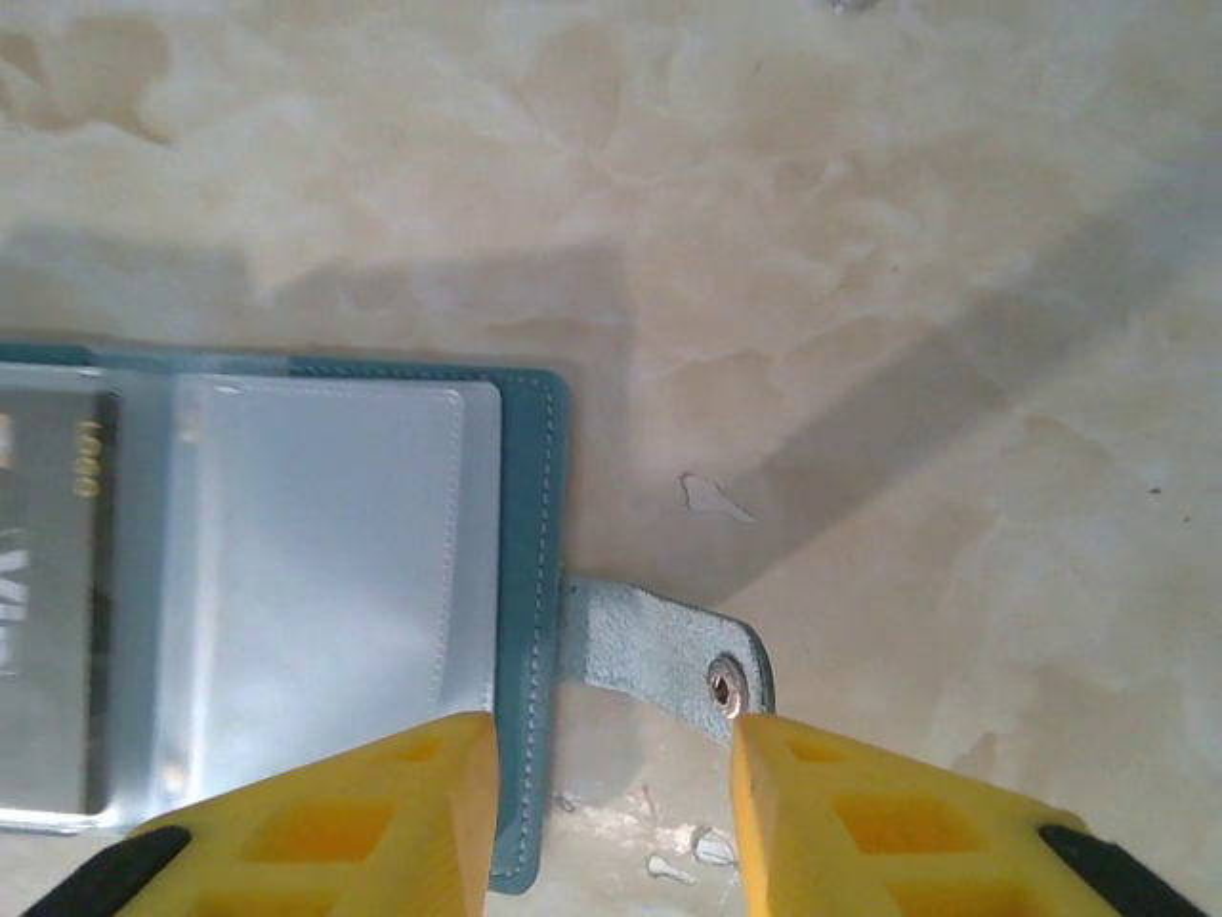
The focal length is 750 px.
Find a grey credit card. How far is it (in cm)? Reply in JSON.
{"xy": [58, 434], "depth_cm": 15.1}
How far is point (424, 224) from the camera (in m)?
0.156
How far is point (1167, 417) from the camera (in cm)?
14.6
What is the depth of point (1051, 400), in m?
0.148
